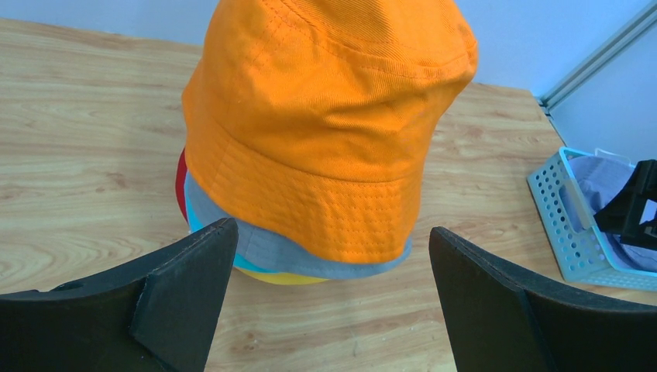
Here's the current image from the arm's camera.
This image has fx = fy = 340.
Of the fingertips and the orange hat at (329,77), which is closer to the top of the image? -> the orange hat at (329,77)
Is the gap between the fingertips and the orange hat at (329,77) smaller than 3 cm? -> no
